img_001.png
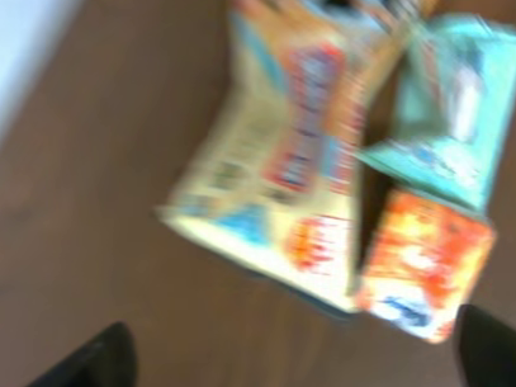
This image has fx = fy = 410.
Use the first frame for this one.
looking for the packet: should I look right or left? Right.
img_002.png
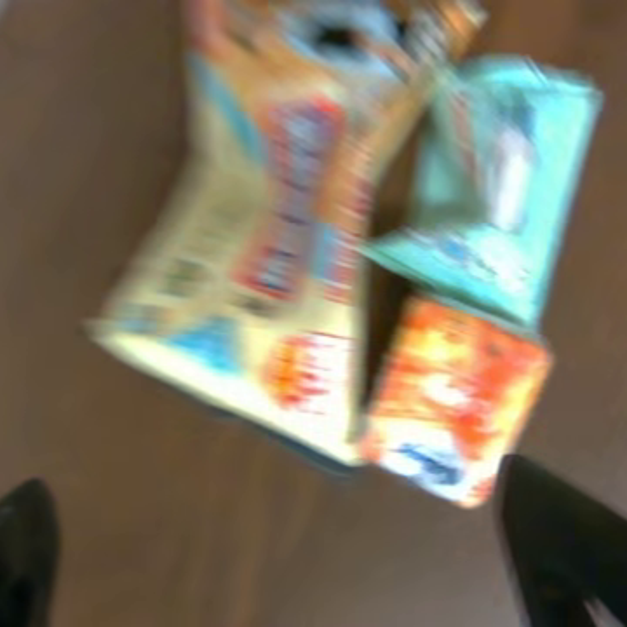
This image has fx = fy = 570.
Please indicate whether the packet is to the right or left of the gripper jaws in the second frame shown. Right.
